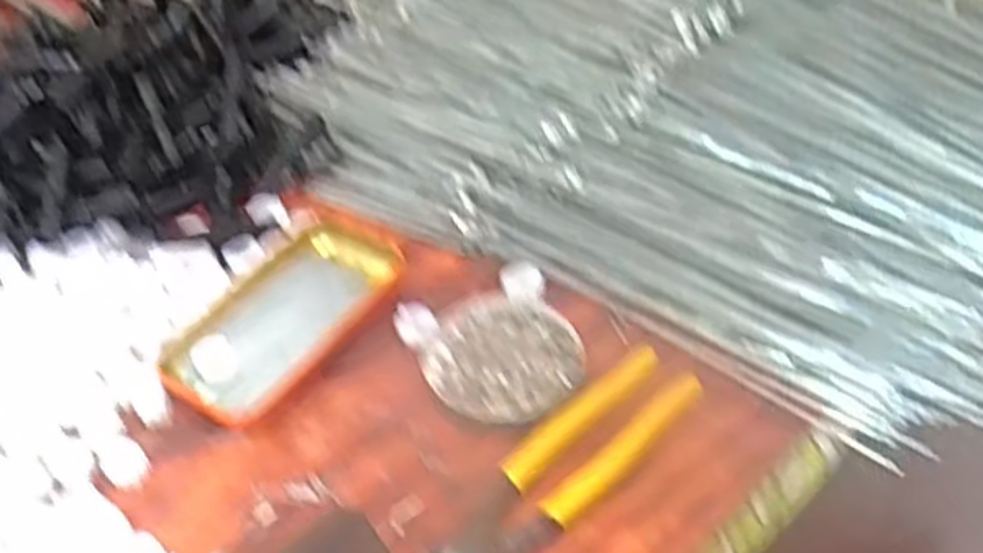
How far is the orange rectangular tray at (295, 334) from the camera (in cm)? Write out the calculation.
Edge pixels: (178, 399), (376, 229)
Real span ≈ 14.9 cm
Apparent span = √((376 − 178)² + (399 − 229)²) = 261 px
Focal length ≈ 1010 px
Depth = focal length × real span / apparent span = 1010 × 14.9 / 261 = 57.7 cm
